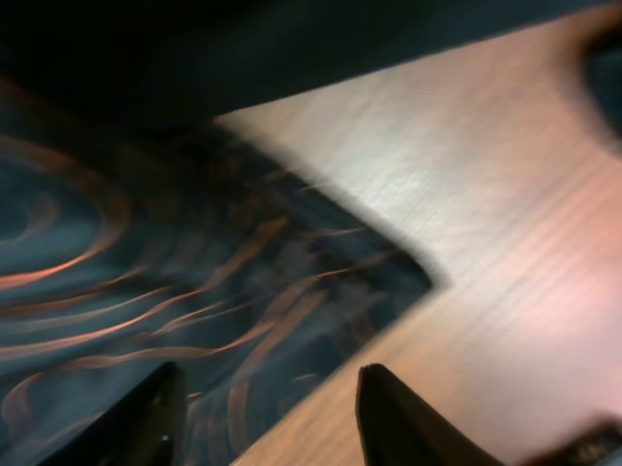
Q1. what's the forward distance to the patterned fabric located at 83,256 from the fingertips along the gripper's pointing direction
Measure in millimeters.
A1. Roughly 49 millimeters ahead of the tips.

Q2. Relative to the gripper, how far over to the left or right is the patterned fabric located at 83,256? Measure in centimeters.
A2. 6.2 centimeters to the left, roughly.

